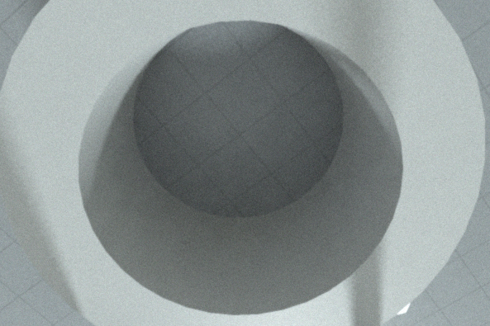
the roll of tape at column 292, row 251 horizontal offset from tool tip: Right 0.020 metres
